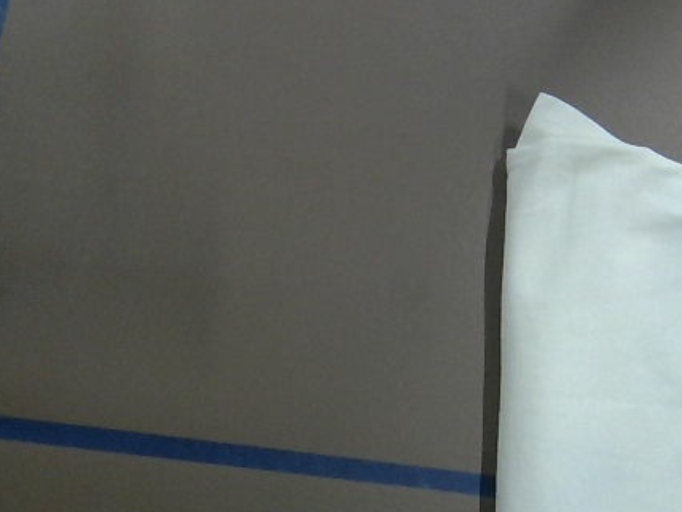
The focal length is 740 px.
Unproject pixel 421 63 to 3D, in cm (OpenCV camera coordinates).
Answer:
(4.2, -10.0, 39.4)

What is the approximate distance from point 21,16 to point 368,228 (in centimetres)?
20.0

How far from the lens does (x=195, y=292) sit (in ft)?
1.128

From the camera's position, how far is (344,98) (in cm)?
38.2

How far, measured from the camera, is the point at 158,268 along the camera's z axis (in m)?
0.345

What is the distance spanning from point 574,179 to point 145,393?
0.238 meters

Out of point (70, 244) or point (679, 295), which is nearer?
point (70, 244)

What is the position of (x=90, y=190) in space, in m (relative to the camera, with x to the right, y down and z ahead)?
(-0.118, -0.030, 0.352)

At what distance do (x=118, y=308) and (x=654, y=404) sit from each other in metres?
0.258

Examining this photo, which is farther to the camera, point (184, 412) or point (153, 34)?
point (153, 34)

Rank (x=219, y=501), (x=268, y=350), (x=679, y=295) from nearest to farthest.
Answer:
(x=219, y=501) → (x=268, y=350) → (x=679, y=295)

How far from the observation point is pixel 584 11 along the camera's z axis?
1.364ft

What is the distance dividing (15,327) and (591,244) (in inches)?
10.97

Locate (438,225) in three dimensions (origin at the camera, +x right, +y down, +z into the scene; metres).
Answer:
(0.049, -0.015, 0.369)

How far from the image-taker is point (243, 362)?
1.106 ft

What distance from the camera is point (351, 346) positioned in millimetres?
345

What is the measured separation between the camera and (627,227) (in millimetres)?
381

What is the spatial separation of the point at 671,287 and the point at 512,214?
3.54 inches

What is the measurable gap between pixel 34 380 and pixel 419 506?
180mm

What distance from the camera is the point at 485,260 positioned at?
0.367 meters

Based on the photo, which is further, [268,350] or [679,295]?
[679,295]

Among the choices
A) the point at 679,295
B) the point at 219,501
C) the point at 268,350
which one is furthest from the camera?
the point at 679,295

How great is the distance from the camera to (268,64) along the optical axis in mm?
382
